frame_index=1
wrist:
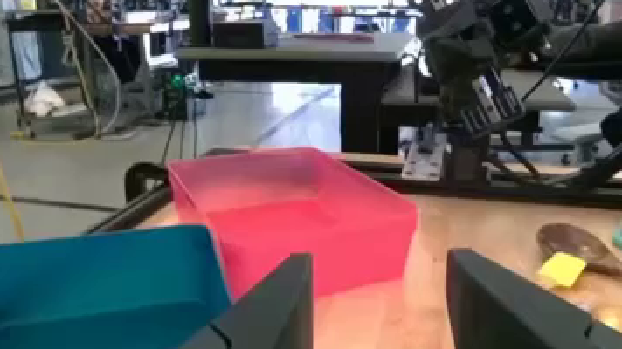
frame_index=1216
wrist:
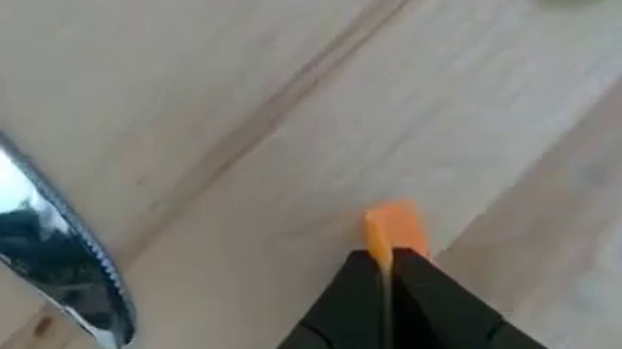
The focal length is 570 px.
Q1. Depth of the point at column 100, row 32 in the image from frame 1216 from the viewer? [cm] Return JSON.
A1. {"answer_cm": 10.1}

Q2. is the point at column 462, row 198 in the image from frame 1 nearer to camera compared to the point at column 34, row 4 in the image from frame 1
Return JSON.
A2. {"answer": true}

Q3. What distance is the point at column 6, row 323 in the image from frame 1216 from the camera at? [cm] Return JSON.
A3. {"answer_cm": 10.2}

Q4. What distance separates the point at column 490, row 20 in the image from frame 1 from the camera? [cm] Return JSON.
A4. {"answer_cm": 55.9}

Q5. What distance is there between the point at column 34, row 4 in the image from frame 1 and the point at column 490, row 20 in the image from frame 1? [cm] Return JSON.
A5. {"answer_cm": 474.3}

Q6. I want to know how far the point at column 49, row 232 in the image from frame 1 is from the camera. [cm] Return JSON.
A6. {"answer_cm": 272.4}

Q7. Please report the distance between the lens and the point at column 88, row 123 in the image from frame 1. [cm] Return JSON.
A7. {"answer_cm": 471.8}

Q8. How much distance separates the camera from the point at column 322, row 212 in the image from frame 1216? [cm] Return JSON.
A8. {"answer_cm": 10.9}

